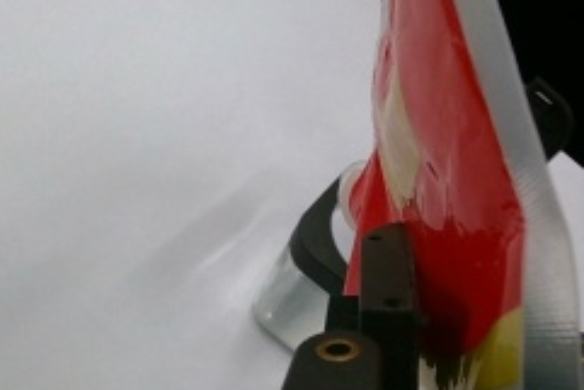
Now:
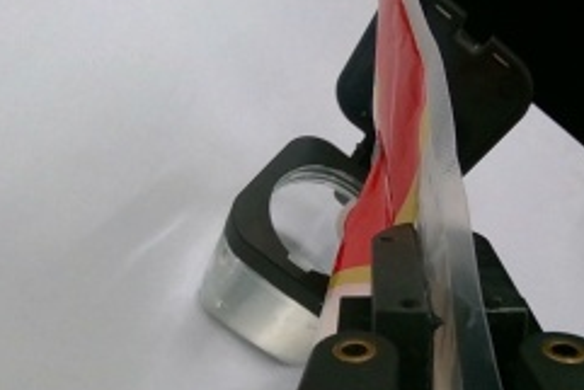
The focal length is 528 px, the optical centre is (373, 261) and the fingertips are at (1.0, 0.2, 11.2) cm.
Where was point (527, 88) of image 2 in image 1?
[567, 123]
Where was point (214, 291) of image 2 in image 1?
[266, 305]
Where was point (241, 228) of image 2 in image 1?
[305, 241]
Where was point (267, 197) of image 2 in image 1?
[329, 214]
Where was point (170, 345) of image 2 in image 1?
[225, 355]
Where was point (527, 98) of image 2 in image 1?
[567, 132]
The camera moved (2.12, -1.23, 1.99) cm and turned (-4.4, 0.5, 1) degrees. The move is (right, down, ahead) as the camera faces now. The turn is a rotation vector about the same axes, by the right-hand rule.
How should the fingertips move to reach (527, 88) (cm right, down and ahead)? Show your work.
In image 1: (567, 123)
Lens distortion: small
With the camera's turn undone = (567, 123) rotated by (4.4, -0.5, -1) degrees = (563, 76)
Disparity in x = 563 - 527 = 36 px
Pixels from centre = 563 - 373 = 190 px
Depth = (focal length · move right - pixels from centre · move ahead) / disparity = (528 · 2.12 - 190 · 1.99) / 36 = (1119.36 - 378.1) / 36 = 741.26 / 36 = 20.6 cm
Right of the camera = (x - centre x) · depth / focal length = (527 - 373) · 20.6 / 528 = 6.0 cm
Down from the camera = (y - centre y) · depth / focal length = (88 - 261) · 20.6 / 528 = -6.7 cm
From the fingertips = (right, down, depth) - fingertips = (6.0, -6.7, 20.6) - (1.0, 0.2, 11.2) = (5.0, -6.9, 9.4) cm
Between the fingers? no
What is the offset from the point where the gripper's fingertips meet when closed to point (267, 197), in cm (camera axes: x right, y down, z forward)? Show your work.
In image 1: (329, 214)
Lens distortion: small
With the camera's turn undone = (329, 214) rotated by (4.4, -0.5, -1) degrees = (323, 174)
Disparity in x = 323 - 267 = 56 px
Pixels from centre = 323 - 373 = -50 px
Depth = (focal length · move right - pixels from centre · move ahead) / disparity = (528 · 2.12 - (-50) · 1.99) / 56 = (1119.36 - (-99.5)) / 56 = 1218.86 / 56 = 21.8 cm
Right of the camera = (x - centre x) · depth / focal length = (267 - 373) · 21.8 / 528 = -4.4 cm
Down from the camera = (y - centre y) · depth / focal length = (197 - 261) · 21.8 / 528 = -2.6 cm
From the fingertips = (right, down, depth) - fingertips = (-4.4, -2.6, 21.8) - (1.0, 0.2, 11.2) = (-5.4, -2.8, 10.6) cm
Between the fingers? no
